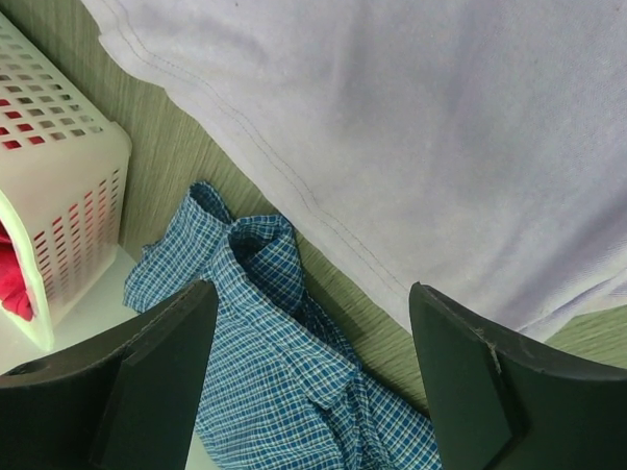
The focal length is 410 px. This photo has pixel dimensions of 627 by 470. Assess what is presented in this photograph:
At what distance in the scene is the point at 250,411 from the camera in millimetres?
303

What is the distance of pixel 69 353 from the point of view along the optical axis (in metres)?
0.081

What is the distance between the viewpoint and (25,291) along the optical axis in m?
0.300

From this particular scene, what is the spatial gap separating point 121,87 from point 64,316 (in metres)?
0.236

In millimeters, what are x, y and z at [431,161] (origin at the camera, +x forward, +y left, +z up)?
(177, -52, 32)

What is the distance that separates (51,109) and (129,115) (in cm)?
4.8

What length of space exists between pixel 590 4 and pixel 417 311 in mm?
108

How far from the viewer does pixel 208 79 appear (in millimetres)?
225

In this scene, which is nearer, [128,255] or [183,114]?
[183,114]

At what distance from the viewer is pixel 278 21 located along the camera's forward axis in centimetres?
18.6

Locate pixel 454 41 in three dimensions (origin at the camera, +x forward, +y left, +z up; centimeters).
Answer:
(14.8, -5.2, 7.1)

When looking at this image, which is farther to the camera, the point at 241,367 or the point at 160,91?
the point at 241,367

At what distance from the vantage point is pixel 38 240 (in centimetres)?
25.5

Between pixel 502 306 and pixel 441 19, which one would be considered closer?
pixel 441 19

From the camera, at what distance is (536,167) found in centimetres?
15.4

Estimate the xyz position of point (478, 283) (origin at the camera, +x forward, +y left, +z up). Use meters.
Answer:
(0.196, -0.080, -0.024)

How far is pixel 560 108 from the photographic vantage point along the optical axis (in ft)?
0.457

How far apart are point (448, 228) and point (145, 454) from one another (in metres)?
0.152

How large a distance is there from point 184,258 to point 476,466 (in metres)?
0.254

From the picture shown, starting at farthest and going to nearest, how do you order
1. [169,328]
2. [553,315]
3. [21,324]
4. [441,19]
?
[21,324], [553,315], [441,19], [169,328]

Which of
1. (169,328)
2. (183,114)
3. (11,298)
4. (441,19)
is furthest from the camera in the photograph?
(11,298)

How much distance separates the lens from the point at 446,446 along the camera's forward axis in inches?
4.15

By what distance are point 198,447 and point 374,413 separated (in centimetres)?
23.5
